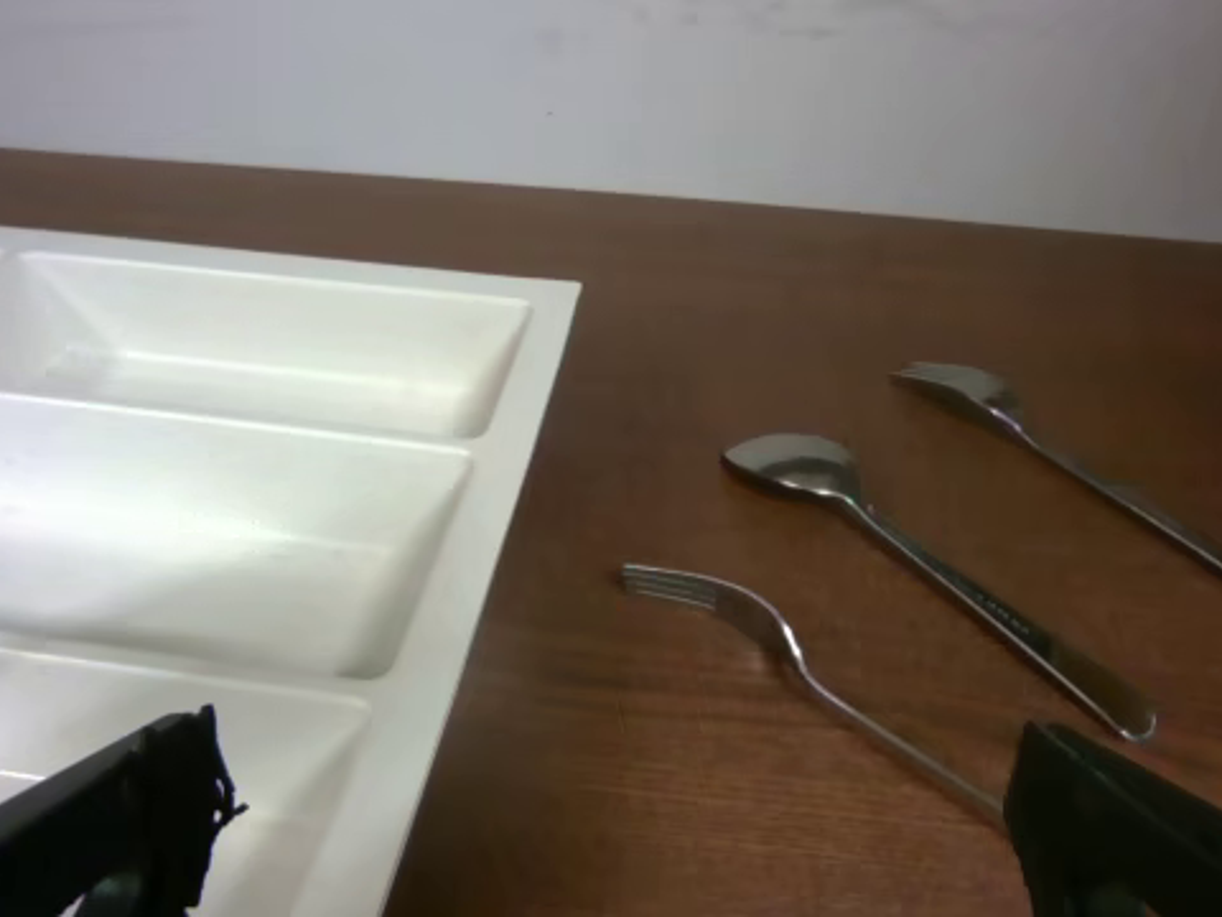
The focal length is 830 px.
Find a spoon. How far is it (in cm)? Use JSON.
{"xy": [795, 462], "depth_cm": 35.5}
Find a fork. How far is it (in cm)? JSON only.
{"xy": [968, 390], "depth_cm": 39.9}
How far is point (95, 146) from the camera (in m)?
0.599
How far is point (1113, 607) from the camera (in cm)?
31.2
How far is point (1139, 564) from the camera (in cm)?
32.9
